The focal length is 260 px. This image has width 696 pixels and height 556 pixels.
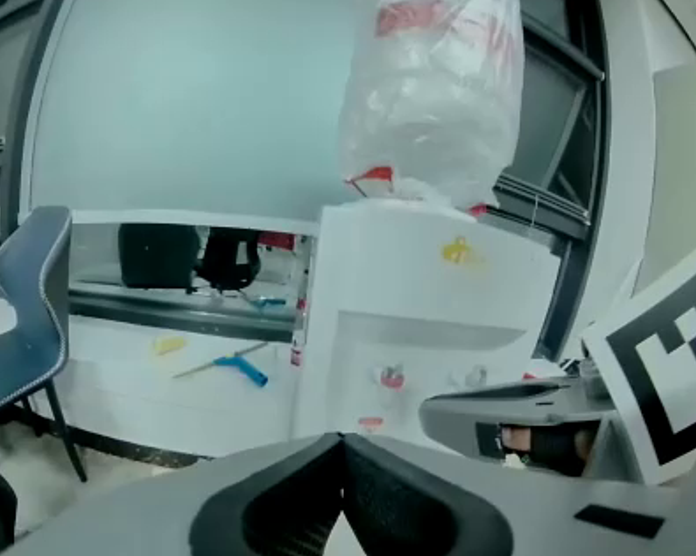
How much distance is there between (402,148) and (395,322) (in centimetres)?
20.6

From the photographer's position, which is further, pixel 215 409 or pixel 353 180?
pixel 215 409

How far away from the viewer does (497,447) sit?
0.101 m

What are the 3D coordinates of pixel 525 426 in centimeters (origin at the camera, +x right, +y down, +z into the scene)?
(8.0, 6.4, 9.5)

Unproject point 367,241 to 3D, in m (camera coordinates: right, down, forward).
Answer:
(0.018, -0.034, 0.250)

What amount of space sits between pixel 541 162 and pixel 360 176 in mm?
1356

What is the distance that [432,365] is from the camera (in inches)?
12.81

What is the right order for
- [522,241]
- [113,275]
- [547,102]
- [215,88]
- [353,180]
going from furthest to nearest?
[113,275] → [547,102] → [215,88] → [353,180] → [522,241]

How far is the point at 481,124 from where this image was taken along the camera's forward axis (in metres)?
0.292

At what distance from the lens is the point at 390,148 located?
0.304 m

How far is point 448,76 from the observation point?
26.4 cm

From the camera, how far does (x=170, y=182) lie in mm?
828

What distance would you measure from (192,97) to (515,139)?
100.3cm

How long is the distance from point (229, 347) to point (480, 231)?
2.723 ft

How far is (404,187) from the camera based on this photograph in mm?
315

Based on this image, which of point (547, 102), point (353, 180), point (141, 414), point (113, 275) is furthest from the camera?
point (113, 275)

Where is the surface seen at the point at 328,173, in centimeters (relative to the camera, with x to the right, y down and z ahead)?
(-6.6, -36.8, 90.8)

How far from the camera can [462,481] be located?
0.060m

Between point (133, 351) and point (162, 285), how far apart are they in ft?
2.415

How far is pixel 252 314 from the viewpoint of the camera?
1064mm

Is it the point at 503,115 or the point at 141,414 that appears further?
the point at 141,414

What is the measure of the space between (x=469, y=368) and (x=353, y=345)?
6.61 inches

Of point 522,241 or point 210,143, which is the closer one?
point 522,241
